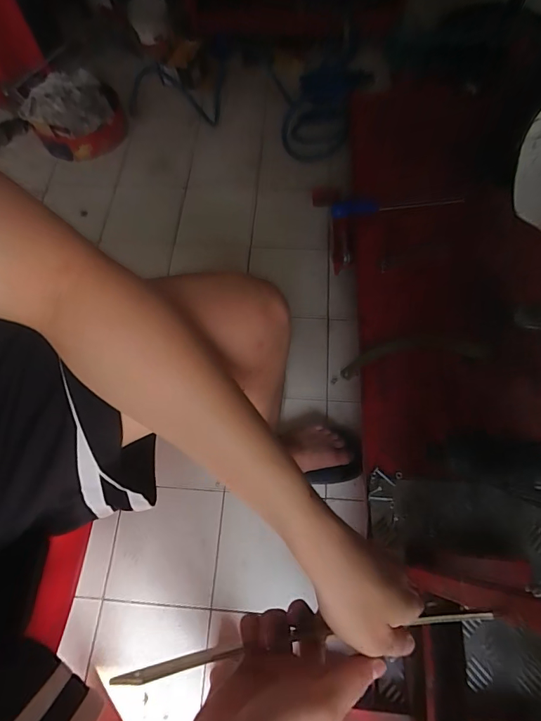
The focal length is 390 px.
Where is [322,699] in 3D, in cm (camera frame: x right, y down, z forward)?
(3.0, 19.5, 22.5)

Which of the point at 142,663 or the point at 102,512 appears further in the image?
the point at 142,663

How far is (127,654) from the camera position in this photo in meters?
0.66

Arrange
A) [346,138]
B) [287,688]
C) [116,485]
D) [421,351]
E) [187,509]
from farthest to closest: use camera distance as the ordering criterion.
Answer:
[346,138]
[187,509]
[421,351]
[116,485]
[287,688]

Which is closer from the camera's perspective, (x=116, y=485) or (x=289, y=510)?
(x=289, y=510)

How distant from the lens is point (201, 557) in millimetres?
736

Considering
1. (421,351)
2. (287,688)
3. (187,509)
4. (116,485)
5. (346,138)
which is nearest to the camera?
(287,688)

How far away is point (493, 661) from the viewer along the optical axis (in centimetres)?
49.1

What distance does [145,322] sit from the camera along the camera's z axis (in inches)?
10.21

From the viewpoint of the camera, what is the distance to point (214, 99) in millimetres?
1138

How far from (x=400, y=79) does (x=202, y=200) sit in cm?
54.4

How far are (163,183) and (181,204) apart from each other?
0.12 metres

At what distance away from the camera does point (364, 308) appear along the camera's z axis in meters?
0.74

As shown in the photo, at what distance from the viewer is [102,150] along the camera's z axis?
1.06 meters

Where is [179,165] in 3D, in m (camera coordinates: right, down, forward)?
(-0.249, -0.533, 1.068)

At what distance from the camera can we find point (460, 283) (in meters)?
0.66

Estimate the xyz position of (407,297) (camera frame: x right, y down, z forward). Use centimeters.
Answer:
(24.8, -11.4, 70.7)

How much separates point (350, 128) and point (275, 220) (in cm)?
28.9

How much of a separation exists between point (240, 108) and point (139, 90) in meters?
0.29

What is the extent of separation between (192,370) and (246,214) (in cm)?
88.6

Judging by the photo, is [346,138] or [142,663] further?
[346,138]

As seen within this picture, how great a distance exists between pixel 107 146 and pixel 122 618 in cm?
110.3

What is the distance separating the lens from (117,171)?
1104 mm
